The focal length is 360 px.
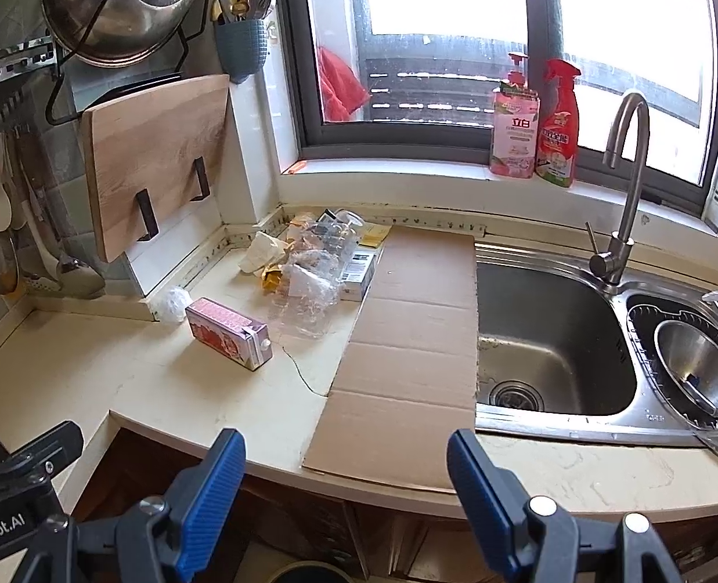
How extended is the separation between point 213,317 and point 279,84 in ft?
1.82

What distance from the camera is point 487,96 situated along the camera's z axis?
69.1 centimetres

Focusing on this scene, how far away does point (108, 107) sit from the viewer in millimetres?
300

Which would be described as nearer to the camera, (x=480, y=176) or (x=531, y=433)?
(x=531, y=433)

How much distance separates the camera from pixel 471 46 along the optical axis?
629 millimetres

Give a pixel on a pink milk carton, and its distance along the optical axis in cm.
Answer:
(228, 332), 41.7 cm

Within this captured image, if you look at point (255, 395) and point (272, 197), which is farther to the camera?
point (272, 197)

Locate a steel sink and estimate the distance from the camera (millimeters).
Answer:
(547, 340), 667 millimeters

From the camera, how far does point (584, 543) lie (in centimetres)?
5.8

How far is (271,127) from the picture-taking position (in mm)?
688

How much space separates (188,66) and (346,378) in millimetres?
606

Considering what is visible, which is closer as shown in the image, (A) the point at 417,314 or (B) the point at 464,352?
(B) the point at 464,352

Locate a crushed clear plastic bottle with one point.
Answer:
(316, 277)

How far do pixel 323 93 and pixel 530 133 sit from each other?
48.5 centimetres

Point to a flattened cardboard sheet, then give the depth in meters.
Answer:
[403,359], 0.422 meters

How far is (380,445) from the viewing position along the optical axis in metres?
0.33

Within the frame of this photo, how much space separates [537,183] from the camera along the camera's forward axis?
63.7cm

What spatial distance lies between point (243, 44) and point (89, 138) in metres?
0.33

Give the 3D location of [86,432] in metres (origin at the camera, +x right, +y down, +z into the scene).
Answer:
(-0.370, 0.177, 0.350)

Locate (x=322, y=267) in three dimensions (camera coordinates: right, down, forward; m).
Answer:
(-0.050, -0.034, 0.495)

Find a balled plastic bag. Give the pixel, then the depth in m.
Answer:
[170,303], 0.506 m

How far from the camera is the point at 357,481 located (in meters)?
0.30
